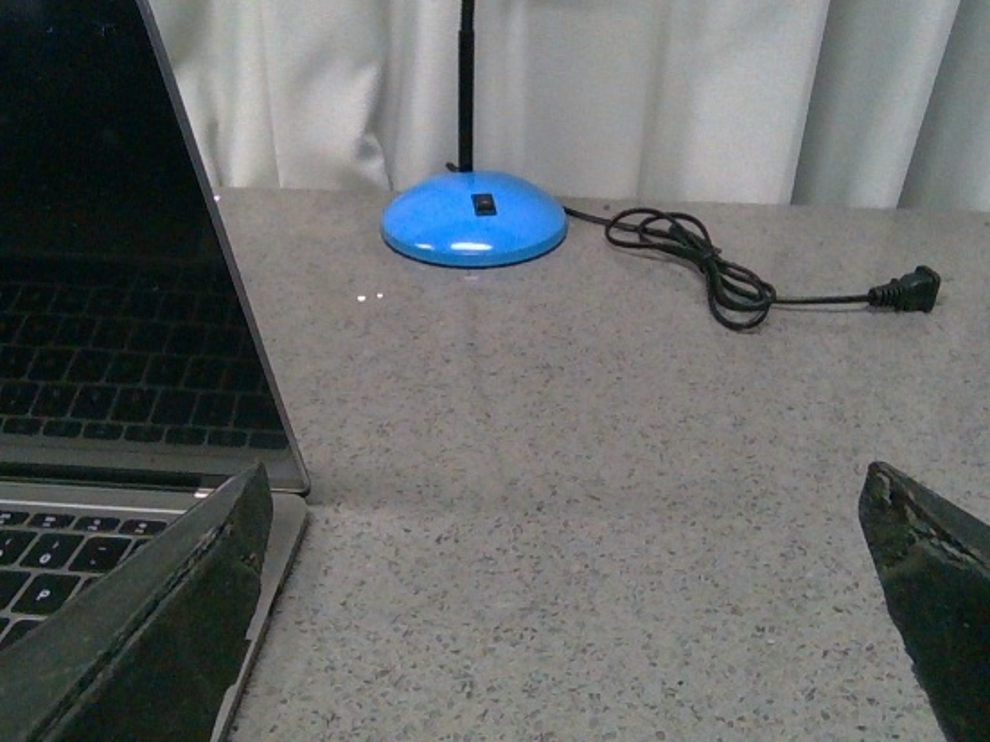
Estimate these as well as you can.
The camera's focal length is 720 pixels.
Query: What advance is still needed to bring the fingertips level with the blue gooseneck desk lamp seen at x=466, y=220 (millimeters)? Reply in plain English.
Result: The forward offset of the blue gooseneck desk lamp seen at x=466, y=220 from the gripper's fingertips along the tool axis is 404 millimeters.
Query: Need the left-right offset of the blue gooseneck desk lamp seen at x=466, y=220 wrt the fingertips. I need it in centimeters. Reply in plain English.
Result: To line the gripper up with the blue gooseneck desk lamp seen at x=466, y=220, it needs to move 2.9 centimeters to the left.
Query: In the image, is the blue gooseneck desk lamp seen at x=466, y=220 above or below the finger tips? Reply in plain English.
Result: The blue gooseneck desk lamp seen at x=466, y=220 appears above the finger tips in the image.
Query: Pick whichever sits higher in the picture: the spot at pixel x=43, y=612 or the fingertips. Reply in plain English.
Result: The fingertips are higher in the picture.
